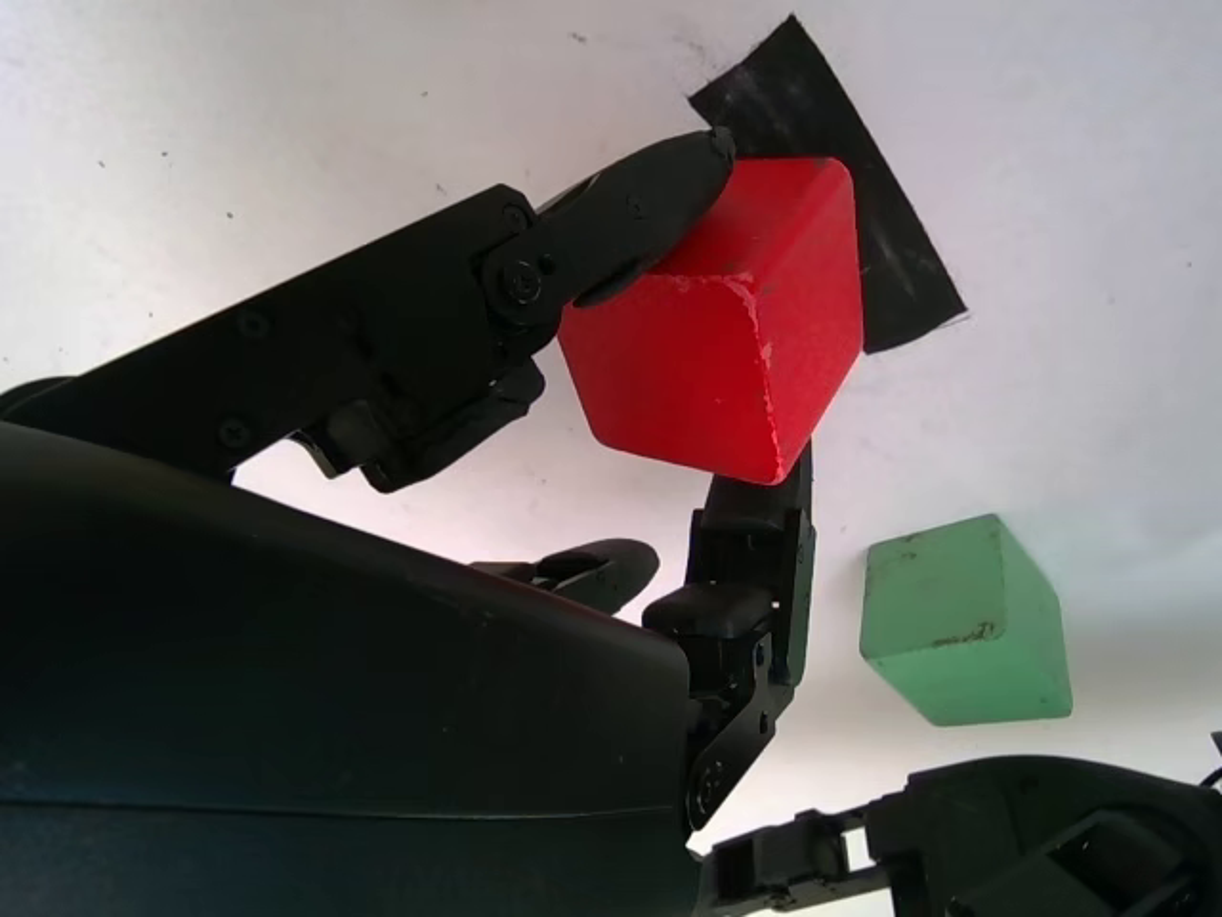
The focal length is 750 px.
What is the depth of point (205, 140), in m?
0.219
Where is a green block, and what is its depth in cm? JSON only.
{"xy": [961, 619], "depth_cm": 23.7}
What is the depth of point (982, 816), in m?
0.213
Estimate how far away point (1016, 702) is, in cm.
25.0
